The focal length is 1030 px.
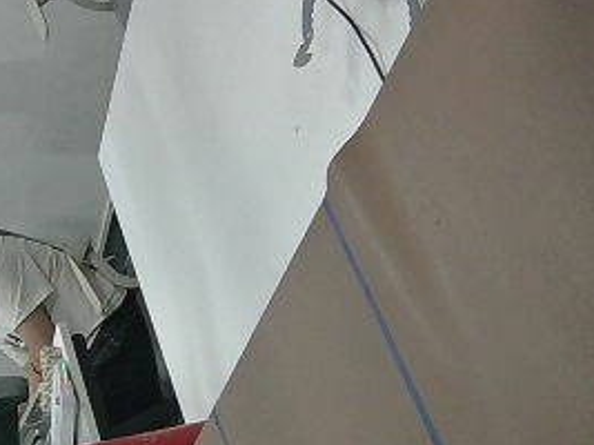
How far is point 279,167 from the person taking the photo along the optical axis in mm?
1185

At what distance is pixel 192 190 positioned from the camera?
1441mm

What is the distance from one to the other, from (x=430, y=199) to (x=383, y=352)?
0.493 ft

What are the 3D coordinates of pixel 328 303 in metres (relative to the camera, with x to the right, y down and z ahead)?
(0.027, 0.071, 0.892)

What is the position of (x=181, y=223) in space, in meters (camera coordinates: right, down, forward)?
(-0.170, 0.002, 1.505)

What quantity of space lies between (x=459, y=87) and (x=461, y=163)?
5.0 cm

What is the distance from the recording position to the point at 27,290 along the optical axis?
2.646m

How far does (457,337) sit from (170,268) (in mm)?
897

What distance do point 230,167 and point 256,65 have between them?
0.163 m

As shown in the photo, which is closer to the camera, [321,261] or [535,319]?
[535,319]

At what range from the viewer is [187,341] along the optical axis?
153.8 cm

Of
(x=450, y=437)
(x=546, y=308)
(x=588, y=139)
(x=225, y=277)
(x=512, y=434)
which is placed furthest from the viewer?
(x=225, y=277)

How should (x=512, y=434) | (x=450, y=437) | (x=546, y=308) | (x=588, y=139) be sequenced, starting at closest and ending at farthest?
(x=588, y=139), (x=546, y=308), (x=512, y=434), (x=450, y=437)

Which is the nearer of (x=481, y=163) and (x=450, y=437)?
(x=481, y=163)

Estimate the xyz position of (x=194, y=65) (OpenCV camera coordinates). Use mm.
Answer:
(-138, -210, 1384)

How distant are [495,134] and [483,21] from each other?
71 millimetres

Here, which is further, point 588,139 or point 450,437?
point 450,437

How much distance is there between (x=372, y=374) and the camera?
84.0 cm

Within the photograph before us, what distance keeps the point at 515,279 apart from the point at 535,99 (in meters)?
0.116

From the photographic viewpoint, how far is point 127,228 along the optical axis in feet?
5.734

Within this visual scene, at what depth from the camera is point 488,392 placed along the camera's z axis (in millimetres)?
702

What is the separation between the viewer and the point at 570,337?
622 mm

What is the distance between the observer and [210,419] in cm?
119.2
